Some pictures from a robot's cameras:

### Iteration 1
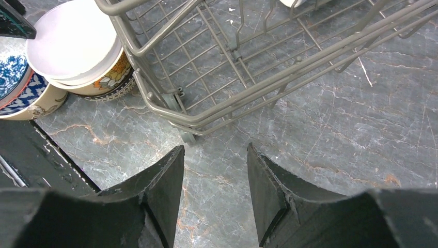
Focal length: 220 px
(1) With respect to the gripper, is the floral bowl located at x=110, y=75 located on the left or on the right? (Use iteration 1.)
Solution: left

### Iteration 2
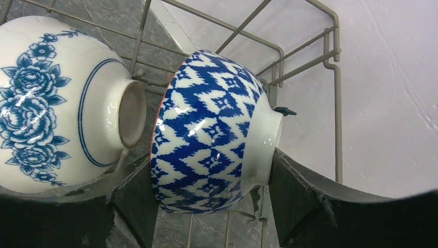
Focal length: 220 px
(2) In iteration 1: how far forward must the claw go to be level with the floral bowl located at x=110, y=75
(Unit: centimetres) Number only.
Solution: 12.9
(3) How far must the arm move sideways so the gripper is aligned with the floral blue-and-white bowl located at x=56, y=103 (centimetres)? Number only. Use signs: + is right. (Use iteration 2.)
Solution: -8.1
